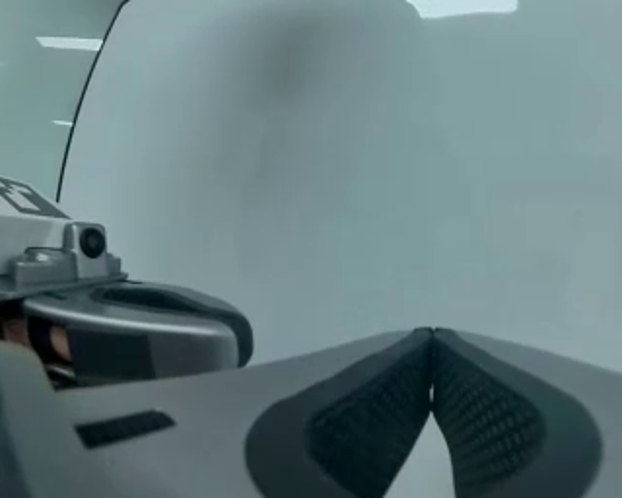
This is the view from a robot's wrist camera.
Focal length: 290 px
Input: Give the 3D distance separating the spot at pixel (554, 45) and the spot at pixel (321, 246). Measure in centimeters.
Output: 26.9 cm
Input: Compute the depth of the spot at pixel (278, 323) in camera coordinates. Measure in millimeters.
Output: 291 mm
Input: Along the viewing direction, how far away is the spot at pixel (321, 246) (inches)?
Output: 10.3 in
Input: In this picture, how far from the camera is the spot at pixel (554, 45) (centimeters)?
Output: 14.3 cm
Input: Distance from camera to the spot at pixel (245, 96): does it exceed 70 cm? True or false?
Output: False
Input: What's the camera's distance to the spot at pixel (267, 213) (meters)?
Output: 0.294 m
